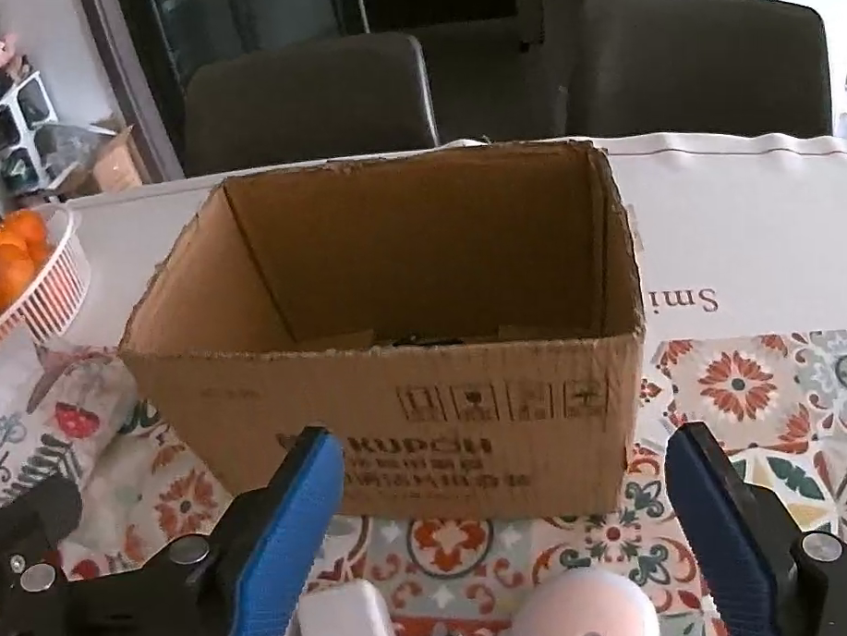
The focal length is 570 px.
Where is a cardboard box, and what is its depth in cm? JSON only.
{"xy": [290, 301], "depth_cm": 37.9}
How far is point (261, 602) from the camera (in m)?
0.06
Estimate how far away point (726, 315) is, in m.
0.39
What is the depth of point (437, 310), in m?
0.38
